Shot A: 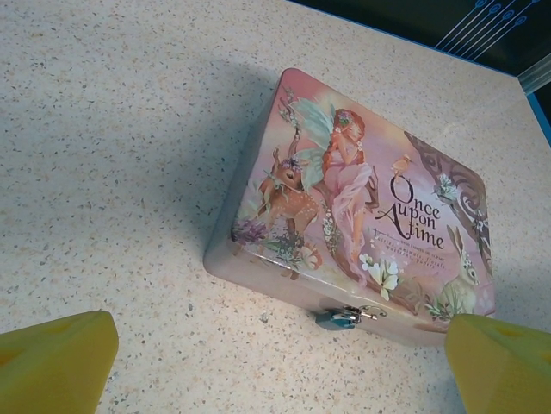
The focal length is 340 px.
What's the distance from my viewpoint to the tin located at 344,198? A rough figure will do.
26 cm

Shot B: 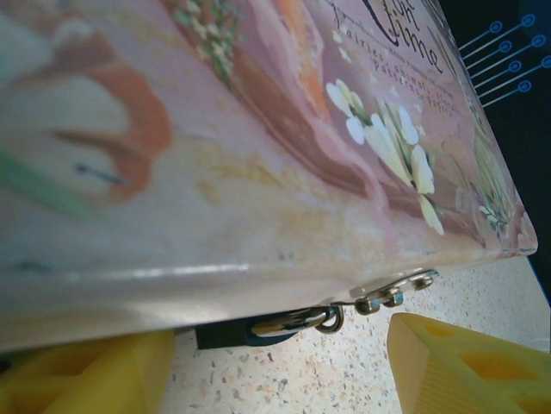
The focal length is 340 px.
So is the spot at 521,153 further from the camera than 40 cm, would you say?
yes

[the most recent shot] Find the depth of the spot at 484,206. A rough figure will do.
10 cm

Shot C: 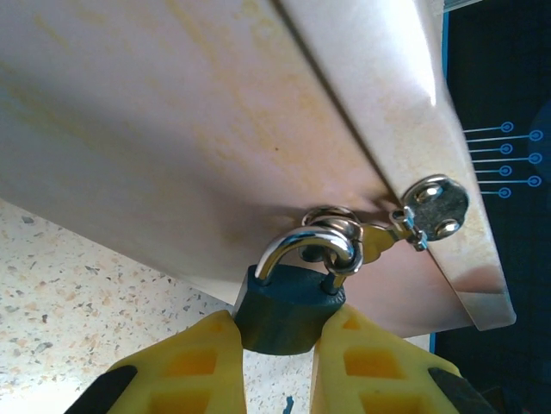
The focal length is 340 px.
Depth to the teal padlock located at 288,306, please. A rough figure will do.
8 cm

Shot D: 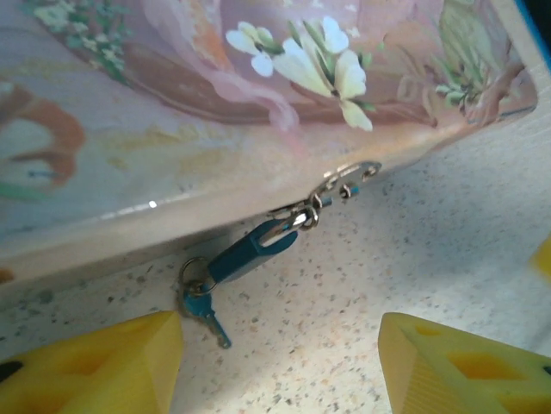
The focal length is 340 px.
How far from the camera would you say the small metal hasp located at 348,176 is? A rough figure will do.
8 cm

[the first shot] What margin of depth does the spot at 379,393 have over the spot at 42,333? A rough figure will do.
23 cm

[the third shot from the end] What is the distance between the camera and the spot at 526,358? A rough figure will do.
7 cm

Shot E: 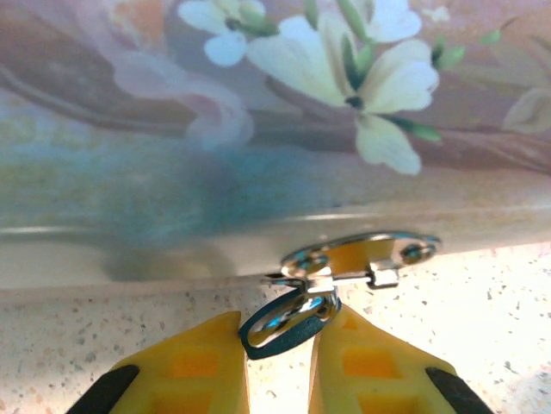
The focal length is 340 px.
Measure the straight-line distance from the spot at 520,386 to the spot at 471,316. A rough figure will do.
4 cm

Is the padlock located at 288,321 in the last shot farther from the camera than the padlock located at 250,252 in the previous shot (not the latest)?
no

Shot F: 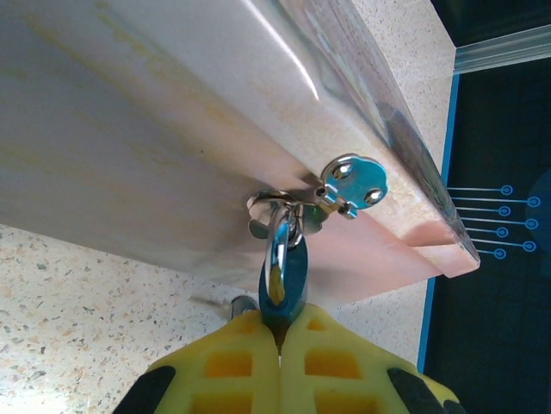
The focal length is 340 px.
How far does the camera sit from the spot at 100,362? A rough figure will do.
19 cm

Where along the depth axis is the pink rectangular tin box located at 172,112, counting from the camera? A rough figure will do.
6 cm

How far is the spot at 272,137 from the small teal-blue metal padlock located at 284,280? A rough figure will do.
3 cm

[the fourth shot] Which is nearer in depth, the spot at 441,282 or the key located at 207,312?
the key located at 207,312

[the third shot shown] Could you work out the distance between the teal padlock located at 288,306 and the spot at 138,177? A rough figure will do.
4 cm

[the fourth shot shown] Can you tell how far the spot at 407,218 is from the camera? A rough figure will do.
21 cm

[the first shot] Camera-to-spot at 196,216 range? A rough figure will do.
30 cm

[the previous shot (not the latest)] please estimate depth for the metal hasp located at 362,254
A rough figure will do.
6 cm

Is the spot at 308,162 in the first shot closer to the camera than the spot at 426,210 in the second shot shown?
no

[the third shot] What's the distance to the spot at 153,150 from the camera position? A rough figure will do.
7 cm

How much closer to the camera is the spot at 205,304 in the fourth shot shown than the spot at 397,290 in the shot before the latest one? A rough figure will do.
2 cm

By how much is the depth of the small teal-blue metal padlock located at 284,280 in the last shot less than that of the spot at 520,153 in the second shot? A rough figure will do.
49 cm

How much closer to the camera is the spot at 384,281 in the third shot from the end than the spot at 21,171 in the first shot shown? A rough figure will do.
7 cm

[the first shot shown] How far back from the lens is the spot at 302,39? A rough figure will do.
45 cm

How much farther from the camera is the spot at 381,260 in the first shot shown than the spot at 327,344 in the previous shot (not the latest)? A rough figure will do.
18 cm

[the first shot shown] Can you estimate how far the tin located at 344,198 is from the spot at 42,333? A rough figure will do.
22 cm

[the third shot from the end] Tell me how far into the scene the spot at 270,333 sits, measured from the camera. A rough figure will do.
14 cm

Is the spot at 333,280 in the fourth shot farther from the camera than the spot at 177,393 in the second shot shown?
yes

